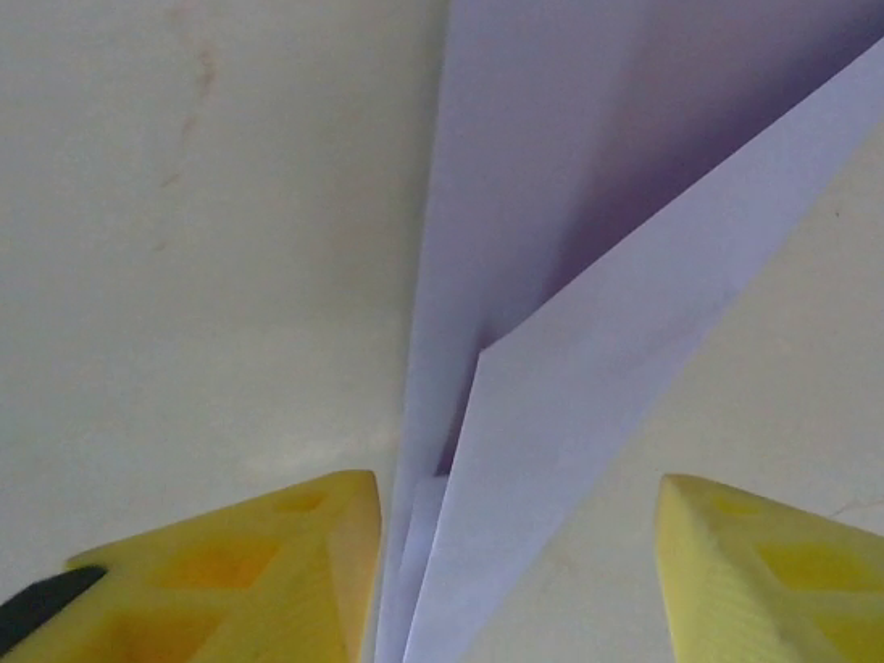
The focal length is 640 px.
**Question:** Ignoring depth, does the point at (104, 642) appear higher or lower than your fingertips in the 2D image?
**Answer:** lower

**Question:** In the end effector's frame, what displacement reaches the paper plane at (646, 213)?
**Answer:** right: 0.9in, up: 1.2in and forward: 1.5in

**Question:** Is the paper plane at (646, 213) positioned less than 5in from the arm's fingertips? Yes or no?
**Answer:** yes

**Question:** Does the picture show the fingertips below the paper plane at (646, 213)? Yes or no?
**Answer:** yes

